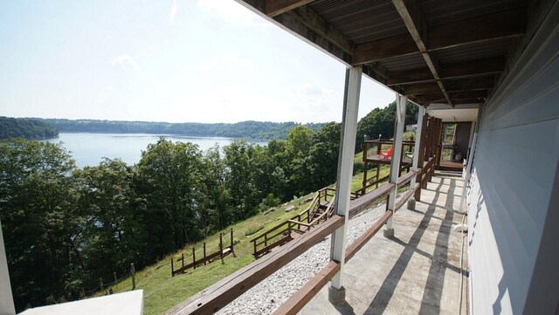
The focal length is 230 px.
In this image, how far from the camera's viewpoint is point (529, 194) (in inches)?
43.6

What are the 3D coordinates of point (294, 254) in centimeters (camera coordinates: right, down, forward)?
(15, 95, 221)

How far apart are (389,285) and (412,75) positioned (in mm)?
3419

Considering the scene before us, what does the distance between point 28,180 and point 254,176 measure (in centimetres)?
2268

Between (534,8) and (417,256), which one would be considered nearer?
(534,8)

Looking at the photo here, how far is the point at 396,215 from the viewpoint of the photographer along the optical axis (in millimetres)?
6520

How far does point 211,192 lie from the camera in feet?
95.7

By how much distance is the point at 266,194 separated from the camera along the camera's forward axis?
3422cm

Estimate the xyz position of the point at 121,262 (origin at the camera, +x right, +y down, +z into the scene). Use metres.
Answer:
(-13.16, 8.75, 18.80)

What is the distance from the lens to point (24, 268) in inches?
622

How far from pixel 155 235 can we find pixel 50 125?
41.2 feet

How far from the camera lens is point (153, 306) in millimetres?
8000

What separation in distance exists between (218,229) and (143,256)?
863 centimetres

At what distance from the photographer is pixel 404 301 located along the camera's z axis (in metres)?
3.29

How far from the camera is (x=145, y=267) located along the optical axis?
19031 mm

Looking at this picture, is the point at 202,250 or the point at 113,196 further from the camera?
the point at 113,196

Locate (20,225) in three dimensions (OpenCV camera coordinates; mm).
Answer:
(-17428, 4585, 15148)

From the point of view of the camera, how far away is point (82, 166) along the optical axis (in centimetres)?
2080

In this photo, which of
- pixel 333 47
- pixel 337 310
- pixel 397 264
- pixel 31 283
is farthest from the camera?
pixel 31 283

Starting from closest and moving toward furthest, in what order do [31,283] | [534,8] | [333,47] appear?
[534,8] → [333,47] → [31,283]

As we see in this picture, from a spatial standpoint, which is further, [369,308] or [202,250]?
[202,250]

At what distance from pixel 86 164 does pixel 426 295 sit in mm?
28003

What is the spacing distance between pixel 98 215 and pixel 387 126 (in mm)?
48989
